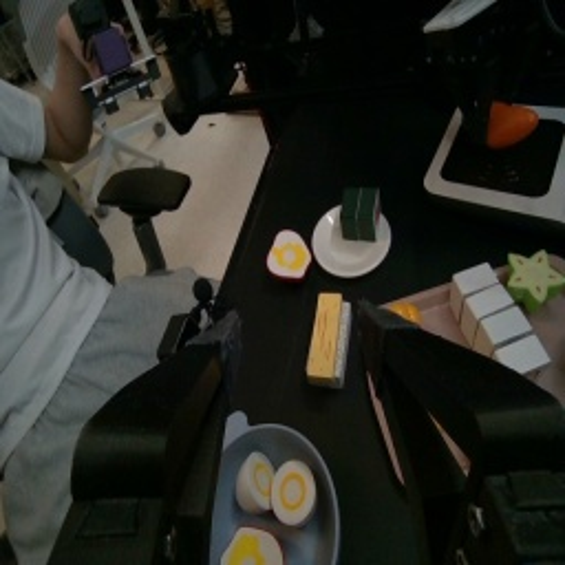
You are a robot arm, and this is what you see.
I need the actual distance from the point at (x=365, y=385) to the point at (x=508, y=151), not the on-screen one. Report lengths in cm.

approx 30 centimeters

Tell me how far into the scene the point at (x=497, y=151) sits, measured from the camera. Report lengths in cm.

44 centimeters or so.

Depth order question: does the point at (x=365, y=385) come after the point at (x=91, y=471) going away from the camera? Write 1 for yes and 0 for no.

1

